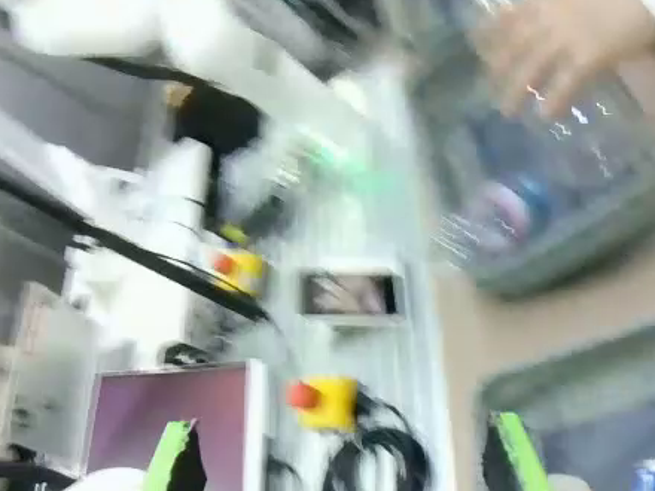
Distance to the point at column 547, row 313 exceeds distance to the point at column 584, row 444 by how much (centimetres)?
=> 8.7
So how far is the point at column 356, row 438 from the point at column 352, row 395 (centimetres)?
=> 6.2
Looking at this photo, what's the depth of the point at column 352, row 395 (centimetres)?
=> 72.8
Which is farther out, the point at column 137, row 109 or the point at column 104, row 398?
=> point at column 137, row 109
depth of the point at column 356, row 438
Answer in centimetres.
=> 70.3
